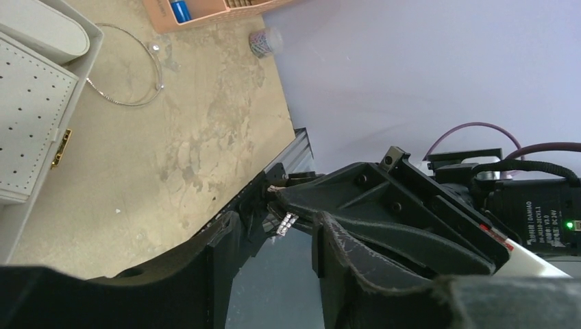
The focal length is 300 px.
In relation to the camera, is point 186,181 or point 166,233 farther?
point 186,181

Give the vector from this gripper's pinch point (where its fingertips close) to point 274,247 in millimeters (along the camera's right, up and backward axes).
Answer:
(-37, -151, -496)

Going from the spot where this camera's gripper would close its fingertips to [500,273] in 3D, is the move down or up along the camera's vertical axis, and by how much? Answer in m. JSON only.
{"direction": "down", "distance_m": 0.034}

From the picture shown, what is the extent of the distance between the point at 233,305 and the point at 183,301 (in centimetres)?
48.6

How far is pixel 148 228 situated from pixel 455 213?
0.36 m

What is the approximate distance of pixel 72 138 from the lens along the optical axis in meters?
0.31

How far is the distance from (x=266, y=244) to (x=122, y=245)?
31.4 cm

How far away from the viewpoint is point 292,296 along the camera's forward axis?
2.299 feet

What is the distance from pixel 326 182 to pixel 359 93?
619mm

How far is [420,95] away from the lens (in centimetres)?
70.2

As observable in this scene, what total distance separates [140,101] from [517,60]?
0.71 metres

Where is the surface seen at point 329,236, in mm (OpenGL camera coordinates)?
(13, -26, -110)

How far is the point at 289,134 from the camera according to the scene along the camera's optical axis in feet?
2.56

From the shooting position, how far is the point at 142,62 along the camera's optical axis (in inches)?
15.63

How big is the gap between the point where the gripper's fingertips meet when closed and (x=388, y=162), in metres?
0.10

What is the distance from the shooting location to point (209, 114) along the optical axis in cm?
50.9

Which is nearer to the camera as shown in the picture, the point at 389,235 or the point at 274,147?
the point at 389,235

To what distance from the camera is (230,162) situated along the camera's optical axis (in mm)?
550

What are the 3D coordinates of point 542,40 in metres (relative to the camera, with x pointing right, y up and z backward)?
(0.486, 0.250, -0.572)

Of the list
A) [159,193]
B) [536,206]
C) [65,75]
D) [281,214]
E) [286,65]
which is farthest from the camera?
[286,65]

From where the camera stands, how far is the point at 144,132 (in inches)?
15.35

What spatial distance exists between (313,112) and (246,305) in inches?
20.36

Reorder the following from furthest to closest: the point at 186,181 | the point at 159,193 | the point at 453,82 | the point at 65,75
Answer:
the point at 453,82 → the point at 186,181 → the point at 159,193 → the point at 65,75

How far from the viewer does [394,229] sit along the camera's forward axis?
0.17 metres

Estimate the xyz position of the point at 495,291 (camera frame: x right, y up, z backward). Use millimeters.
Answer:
(22, -14, -32)

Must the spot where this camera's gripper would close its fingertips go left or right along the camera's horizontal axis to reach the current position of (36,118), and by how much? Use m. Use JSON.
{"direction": "left", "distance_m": 0.186}

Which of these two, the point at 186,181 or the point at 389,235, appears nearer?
the point at 389,235
